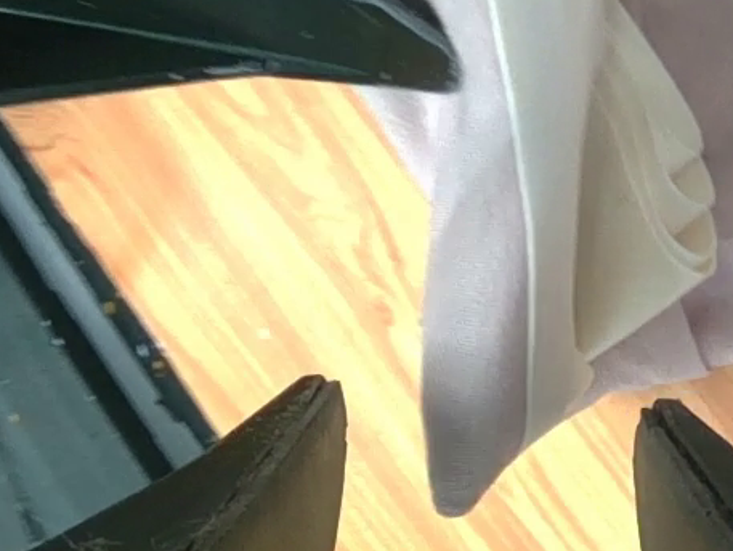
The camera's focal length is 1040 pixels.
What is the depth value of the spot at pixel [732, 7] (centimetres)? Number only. 14.6
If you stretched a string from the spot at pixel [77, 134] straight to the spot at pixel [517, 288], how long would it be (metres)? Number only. 0.187
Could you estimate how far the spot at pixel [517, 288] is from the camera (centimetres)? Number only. 13.1
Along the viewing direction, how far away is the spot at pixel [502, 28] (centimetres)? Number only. 12.6
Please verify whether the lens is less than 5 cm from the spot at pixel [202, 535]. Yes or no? No.
